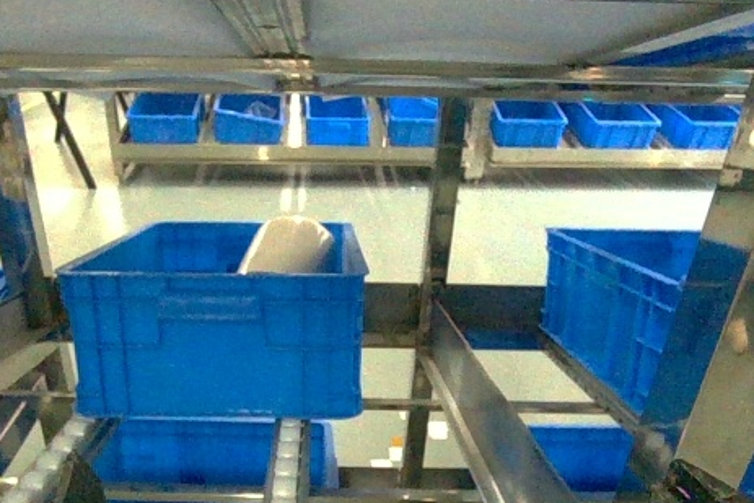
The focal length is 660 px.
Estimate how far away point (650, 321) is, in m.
0.728
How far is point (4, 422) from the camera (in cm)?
108.1
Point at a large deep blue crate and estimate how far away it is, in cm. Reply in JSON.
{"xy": [178, 336], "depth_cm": 68.0}
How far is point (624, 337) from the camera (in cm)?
78.9
